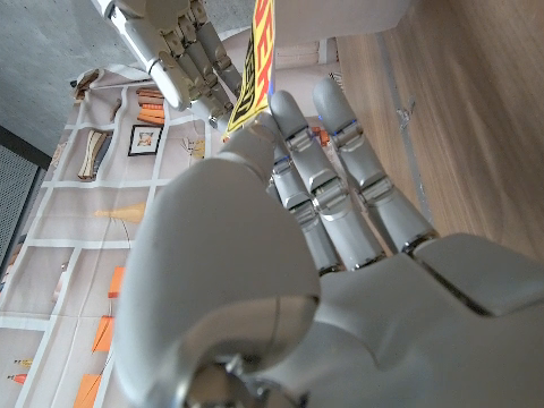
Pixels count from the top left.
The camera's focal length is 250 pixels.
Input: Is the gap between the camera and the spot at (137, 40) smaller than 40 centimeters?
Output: Yes.
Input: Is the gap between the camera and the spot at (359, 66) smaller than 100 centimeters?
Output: Yes.
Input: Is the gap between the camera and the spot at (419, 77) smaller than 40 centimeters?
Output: Yes.
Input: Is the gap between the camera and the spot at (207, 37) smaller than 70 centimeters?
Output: Yes.
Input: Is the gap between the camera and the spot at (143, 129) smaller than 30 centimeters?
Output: No.
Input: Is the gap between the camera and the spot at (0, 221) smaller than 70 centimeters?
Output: No.
